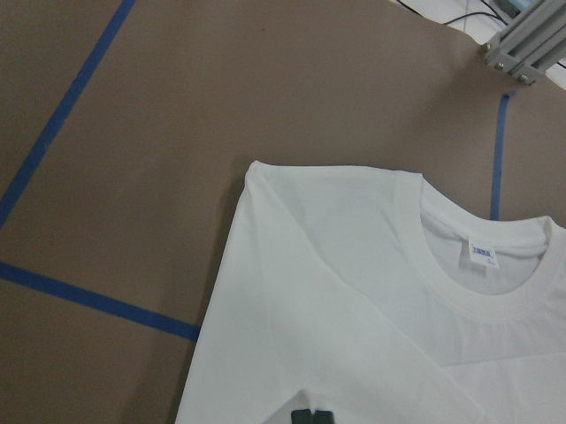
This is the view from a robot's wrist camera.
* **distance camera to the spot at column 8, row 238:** 278mm.
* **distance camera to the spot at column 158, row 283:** 297mm.
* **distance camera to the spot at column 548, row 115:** 488mm.
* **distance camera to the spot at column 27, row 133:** 307mm.
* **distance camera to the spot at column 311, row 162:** 372mm.
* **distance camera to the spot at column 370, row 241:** 360mm.
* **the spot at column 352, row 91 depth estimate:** 416mm.
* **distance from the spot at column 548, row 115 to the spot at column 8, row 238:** 561mm.
